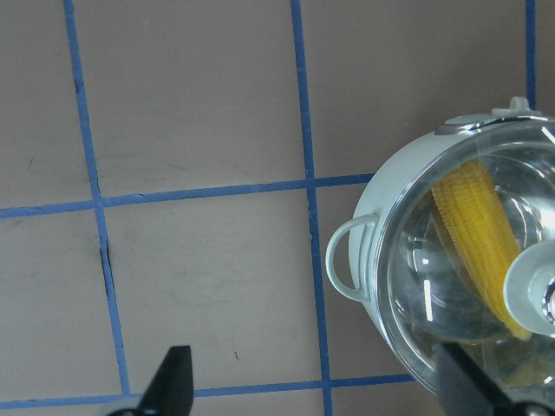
### You're looking through the wrist camera. How would you move to aim straight at the corn located at (x=469, y=205)? A rough figure will do. Use a full sentence.
Centering the claw on the corn located at (x=469, y=205) means moving it 153 mm right and 40 mm up.

### How far forward until the jaws are level with the corn located at (x=469, y=205)? A rough figure will do. Use a full sentence.
Looking down the gripper's axis, the fingertips are behind the corn located at (x=469, y=205) by 194 mm.

